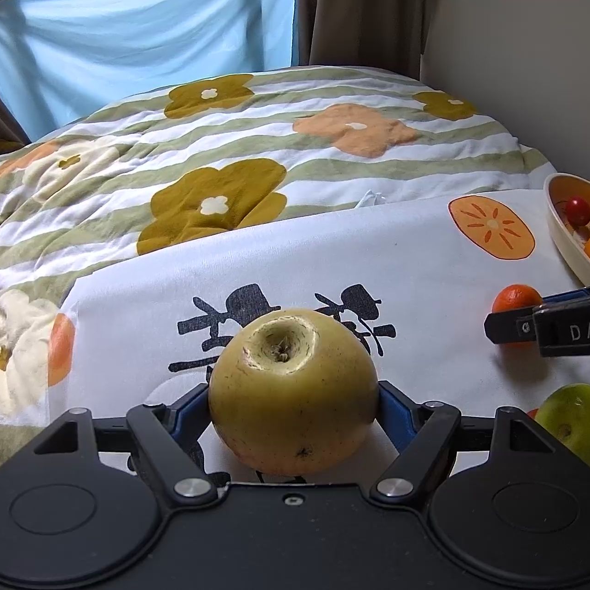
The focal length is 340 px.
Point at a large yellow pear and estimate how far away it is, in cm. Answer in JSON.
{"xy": [293, 388], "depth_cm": 11.0}
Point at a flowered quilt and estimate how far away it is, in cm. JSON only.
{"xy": [217, 167], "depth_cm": 61.3}
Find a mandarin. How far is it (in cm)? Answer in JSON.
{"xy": [516, 298], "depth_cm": 17.5}
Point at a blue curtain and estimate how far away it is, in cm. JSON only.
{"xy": [139, 52], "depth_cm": 94.5}
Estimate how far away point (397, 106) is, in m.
0.808
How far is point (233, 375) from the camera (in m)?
0.118
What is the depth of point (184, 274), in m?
0.226
